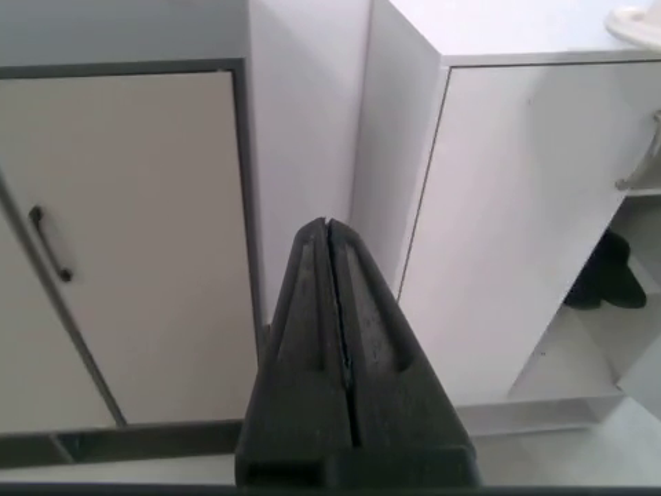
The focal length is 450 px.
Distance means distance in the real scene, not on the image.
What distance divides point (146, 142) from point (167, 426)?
1.663ft

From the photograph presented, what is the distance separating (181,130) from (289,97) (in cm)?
28.5

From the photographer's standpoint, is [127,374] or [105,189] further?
[127,374]

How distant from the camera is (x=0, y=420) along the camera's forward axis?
2.087 feet

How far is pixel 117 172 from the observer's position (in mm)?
401

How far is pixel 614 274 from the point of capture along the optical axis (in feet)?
2.35

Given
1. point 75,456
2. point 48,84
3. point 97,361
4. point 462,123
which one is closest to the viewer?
point 48,84

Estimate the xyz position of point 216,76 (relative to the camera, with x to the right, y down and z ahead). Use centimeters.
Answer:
(-9.3, -13.9, 36.0)

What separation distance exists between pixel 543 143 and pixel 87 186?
1.427 ft

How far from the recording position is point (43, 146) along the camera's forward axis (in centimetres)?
37.4

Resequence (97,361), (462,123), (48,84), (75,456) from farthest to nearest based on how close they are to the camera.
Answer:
1. (75,456)
2. (97,361)
3. (462,123)
4. (48,84)

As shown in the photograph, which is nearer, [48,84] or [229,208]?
[48,84]

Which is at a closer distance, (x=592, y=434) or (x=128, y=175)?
(x=128, y=175)

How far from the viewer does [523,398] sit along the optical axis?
31.06 inches

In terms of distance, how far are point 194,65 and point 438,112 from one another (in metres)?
0.21

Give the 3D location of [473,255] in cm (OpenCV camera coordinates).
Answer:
(16.1, 0.9, 53.1)

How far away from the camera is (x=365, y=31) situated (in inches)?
23.42

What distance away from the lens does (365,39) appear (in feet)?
1.97

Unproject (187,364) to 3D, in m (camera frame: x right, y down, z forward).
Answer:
(-0.198, 0.161, 0.604)

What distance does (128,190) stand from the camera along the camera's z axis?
0.42 meters

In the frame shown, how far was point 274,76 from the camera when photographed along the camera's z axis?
0.61m

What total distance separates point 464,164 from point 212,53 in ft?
0.83

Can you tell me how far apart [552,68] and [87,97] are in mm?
391
